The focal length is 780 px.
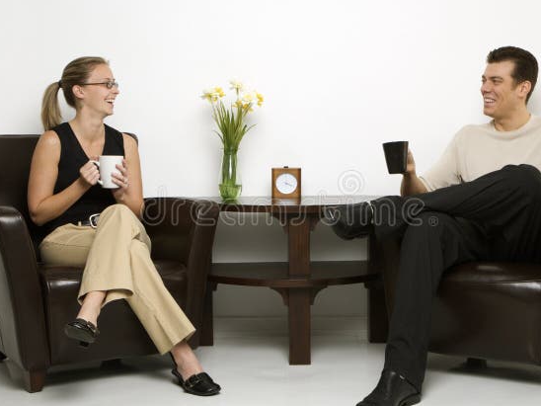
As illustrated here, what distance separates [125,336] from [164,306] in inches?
7.1

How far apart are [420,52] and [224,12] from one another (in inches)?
36.1

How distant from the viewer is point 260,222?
366cm

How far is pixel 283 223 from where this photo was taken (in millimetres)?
3035

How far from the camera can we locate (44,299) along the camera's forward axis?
261cm

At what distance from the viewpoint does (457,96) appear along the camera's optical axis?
3582mm

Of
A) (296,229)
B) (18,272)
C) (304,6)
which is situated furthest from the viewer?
(304,6)

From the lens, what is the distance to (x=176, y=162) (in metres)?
3.61

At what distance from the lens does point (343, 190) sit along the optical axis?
143 inches

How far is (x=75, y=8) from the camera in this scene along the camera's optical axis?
3538mm

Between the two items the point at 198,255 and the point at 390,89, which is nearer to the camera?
the point at 198,255

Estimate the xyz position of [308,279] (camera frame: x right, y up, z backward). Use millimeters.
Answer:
(148, -296, -3039)

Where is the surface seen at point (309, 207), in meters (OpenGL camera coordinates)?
(0.15, -0.02, -2.99)

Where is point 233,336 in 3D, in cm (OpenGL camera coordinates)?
(-17, -61, -360)

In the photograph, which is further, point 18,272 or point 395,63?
point 395,63

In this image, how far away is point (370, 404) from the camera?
237 centimetres

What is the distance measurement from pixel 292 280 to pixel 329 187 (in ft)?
2.36

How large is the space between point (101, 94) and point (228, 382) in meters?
1.18

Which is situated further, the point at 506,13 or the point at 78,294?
the point at 506,13

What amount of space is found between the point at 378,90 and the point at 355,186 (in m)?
0.46

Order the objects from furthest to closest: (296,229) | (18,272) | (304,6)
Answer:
(304,6) → (296,229) → (18,272)

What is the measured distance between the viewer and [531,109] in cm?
358

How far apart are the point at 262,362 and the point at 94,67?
4.32 feet
